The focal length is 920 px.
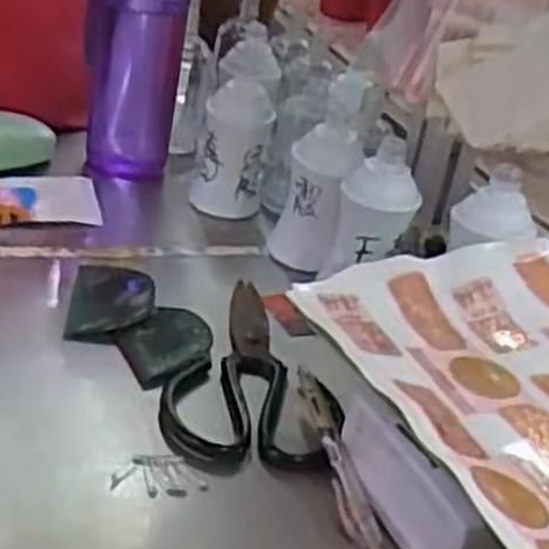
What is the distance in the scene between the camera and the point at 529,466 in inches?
17.63

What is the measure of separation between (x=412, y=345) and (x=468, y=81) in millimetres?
165

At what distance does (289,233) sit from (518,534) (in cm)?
35.6

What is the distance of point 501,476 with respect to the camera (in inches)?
17.08

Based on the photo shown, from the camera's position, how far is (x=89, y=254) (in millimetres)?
646

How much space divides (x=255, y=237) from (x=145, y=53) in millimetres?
185

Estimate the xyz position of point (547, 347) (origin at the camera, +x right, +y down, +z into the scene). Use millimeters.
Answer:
(164, 44, 561)

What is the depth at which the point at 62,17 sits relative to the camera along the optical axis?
2.562ft

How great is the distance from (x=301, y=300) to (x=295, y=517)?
0.12 metres

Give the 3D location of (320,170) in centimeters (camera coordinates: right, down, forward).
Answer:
(3.2, -7.2, 64.1)

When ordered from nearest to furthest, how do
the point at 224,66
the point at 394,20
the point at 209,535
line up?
1. the point at 209,535
2. the point at 394,20
3. the point at 224,66

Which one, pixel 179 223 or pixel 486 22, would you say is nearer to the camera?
pixel 486 22

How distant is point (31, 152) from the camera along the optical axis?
734 mm

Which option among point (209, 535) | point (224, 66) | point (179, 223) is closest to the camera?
point (209, 535)

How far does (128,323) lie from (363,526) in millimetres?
203

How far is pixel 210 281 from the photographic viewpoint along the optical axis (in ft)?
2.20

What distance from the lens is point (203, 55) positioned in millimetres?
798

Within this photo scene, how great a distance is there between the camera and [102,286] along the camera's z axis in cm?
61.2

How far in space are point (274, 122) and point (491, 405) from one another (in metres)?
0.33

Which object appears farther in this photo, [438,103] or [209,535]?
[438,103]

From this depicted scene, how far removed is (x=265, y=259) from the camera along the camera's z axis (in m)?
0.70

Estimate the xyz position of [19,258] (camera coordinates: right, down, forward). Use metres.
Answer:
(-0.179, -0.012, 0.633)

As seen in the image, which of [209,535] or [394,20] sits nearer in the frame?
[209,535]
